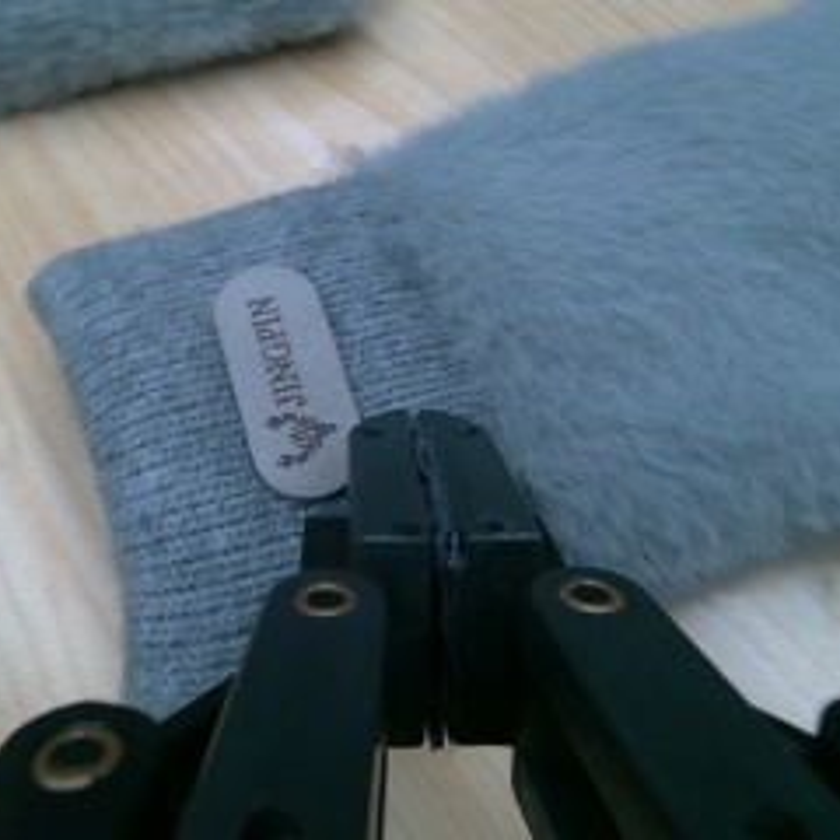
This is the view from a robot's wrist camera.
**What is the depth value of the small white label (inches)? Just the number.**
4.5

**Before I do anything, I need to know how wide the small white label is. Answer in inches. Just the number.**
0.7

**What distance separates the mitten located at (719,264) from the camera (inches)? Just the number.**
5.2

